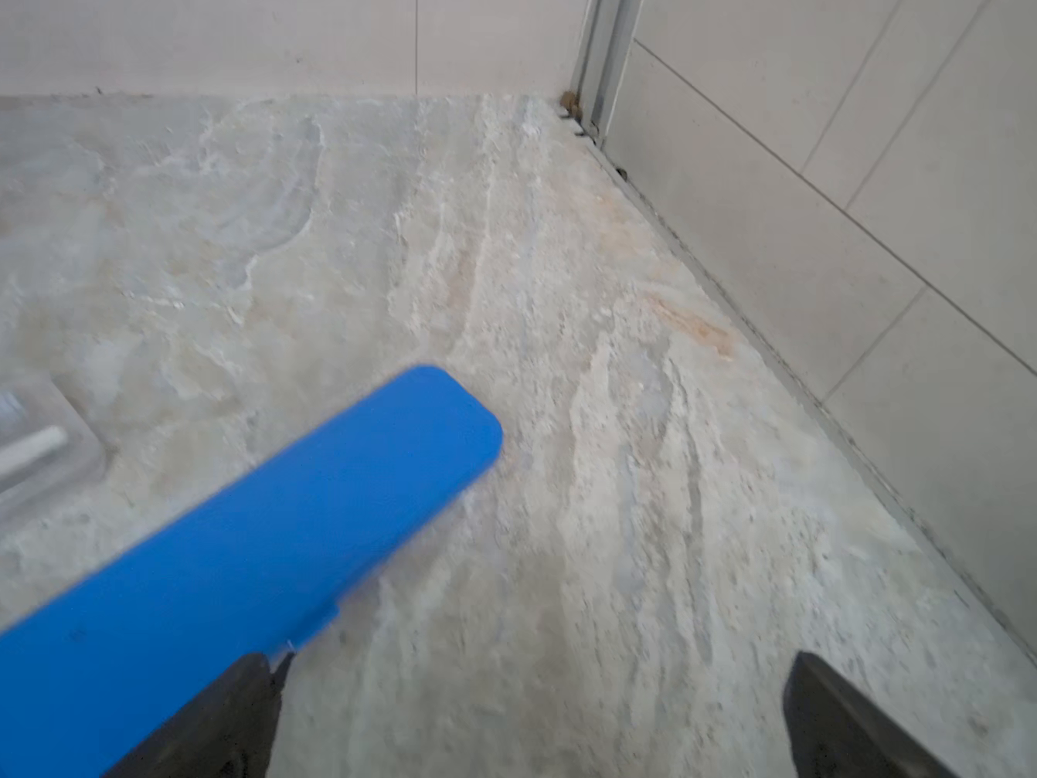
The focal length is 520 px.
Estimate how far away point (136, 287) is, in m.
0.24
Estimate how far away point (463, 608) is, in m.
0.17
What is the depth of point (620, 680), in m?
0.17
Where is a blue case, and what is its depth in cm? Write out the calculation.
Pixel: (232, 585)
Edge pixels: (176, 521), (268, 655)
Size in the image = √((268 − 176)² + (655 − 521)²) = 163 px
Physical size ≈ 4.8 cm
Depth = focal length × physical size / size in the image = 520 × 4.8 / 163 = 15.3 cm
